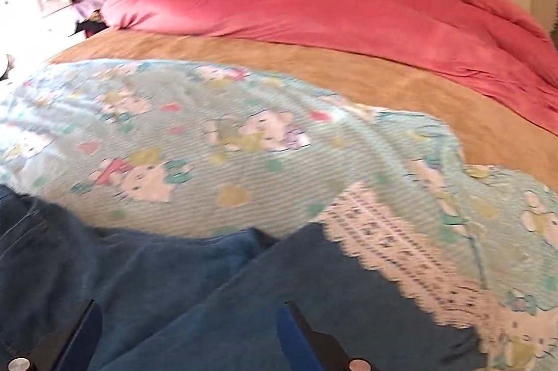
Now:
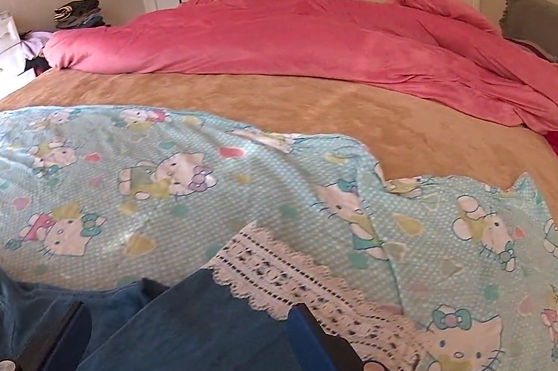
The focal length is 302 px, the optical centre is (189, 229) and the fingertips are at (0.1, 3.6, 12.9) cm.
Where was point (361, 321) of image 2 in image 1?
[457, 291]
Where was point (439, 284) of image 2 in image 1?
[511, 268]
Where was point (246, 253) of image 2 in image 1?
[354, 212]
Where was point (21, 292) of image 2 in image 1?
[95, 237]
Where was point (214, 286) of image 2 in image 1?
[324, 242]
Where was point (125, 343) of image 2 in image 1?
[236, 297]
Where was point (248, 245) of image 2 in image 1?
[355, 204]
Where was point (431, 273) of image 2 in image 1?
[505, 257]
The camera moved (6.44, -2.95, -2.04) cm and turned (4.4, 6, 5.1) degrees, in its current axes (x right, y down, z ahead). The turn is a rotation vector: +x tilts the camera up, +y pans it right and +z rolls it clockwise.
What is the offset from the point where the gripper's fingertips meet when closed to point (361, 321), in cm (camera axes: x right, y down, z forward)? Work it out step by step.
In image 1: (457, 291)
Lens distortion: too large to triangulate
Depth by eye ≈ 21.6 cm
Right of the camera ≈ 14.5 cm
Down from the camera ≈ 7.8 cm
From the fingertips = (right, down, depth) - fingertips = (14.5, 7.8, 21.6) - (0.1, 3.6, 12.9) = (14.4, 4.2, 8.7) cm
Would the fingertips close on that exact spot? no
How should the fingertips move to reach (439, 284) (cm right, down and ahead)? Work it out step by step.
In image 1: (511, 268)
Lens distortion: too large to triangulate
Depth by eye ≈ 21.9 cm
Right of the camera ≈ 24.8 cm
Down from the camera ≈ 5.5 cm
From the fingertips = (right, down, depth) - fingertips = (24.8, 5.5, 21.9) - (0.1, 3.6, 12.9) = (24.7, 1.9, 9.0) cm
Would the fingertips close on that exact spot? no
